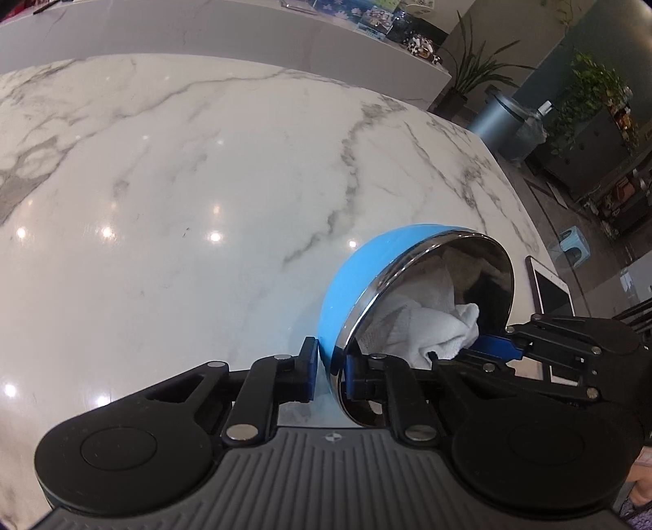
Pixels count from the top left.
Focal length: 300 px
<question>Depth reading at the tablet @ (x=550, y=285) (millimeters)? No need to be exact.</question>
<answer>~393 mm</answer>
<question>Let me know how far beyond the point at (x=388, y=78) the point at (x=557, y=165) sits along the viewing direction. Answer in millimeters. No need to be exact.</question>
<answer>~722 mm</answer>
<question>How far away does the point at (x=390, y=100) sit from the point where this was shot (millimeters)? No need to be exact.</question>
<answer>~477 mm</answer>
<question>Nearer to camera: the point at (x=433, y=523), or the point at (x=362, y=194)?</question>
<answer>the point at (x=433, y=523)</answer>
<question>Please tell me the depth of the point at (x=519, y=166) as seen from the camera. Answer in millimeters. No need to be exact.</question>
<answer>~1908 mm</answer>
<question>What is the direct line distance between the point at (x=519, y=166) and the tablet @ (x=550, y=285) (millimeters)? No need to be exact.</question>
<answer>~2037 mm</answer>
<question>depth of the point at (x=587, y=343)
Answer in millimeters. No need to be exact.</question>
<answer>~141 mm</answer>
